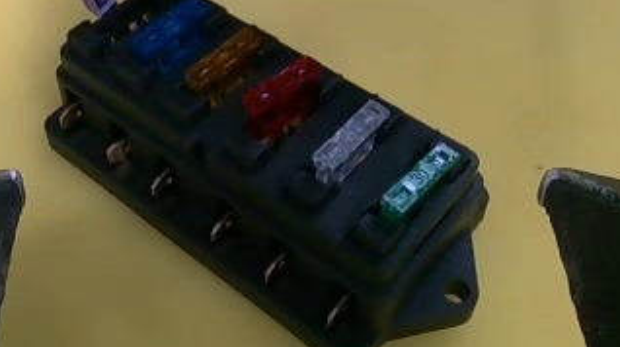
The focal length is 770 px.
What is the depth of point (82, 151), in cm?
18.2
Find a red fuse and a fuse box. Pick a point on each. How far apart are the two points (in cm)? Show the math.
Red fuse: at (281, 102), depth ≈ 16.1 cm
Fuse box: at (324, 203), depth ≈ 15.0 cm
Offset across the image ≈ 2.1 cm
Depth offset = 16.1 - 15.0 = 1.1 cm
Distance = √(offset across the image² + depth offset²) = √(2.1² + 1.1²) = 2.4 cm
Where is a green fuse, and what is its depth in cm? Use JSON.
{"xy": [433, 166], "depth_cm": 15.0}
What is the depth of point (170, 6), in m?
0.178
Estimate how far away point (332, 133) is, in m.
0.159
